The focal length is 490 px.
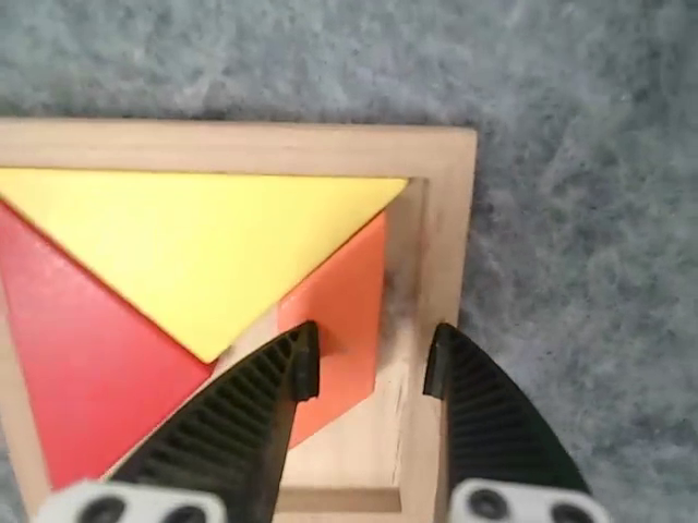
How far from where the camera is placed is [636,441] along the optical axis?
15.4 cm

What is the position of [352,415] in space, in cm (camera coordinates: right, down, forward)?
(0.3, 4.9, 15.1)

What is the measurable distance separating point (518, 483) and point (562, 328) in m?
0.072

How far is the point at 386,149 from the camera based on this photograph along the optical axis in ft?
0.380

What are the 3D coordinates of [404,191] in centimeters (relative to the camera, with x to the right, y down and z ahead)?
(1.5, -1.6, 12.3)

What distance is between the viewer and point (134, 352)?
0.133m

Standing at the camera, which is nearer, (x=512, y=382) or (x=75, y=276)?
(x=512, y=382)

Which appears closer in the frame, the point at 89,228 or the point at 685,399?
the point at 89,228

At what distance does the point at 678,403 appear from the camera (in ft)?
0.489

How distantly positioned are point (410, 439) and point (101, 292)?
95 mm

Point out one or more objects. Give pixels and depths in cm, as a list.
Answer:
- yellow triangle [208,251]: 12.5 cm
- square wooden tray [447,218]: 12.2 cm

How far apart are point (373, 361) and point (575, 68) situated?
0.088 m

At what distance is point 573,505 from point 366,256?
6.9 centimetres

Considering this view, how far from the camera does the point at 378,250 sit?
0.125 metres

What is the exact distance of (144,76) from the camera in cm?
12.0

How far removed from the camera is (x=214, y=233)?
0.124 m

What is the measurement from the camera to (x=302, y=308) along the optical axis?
13.2 cm

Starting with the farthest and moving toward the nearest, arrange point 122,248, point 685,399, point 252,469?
point 685,399
point 122,248
point 252,469
